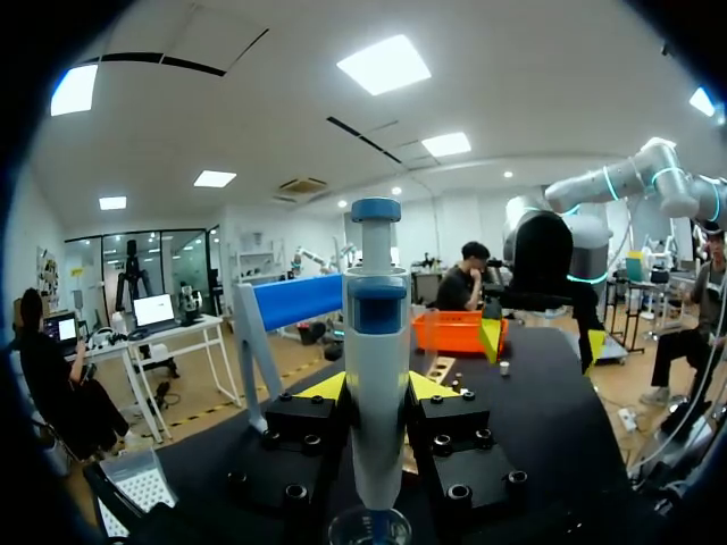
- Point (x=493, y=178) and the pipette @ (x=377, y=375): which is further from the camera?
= point (x=493, y=178)
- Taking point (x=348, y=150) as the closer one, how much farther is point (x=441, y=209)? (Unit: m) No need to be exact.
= 2.4
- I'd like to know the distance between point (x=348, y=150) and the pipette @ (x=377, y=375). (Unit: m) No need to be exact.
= 3.5
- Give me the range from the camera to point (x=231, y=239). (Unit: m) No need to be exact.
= 4.1
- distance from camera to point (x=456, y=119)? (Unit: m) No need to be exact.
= 2.2
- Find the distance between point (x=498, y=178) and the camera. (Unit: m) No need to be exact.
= 4.1
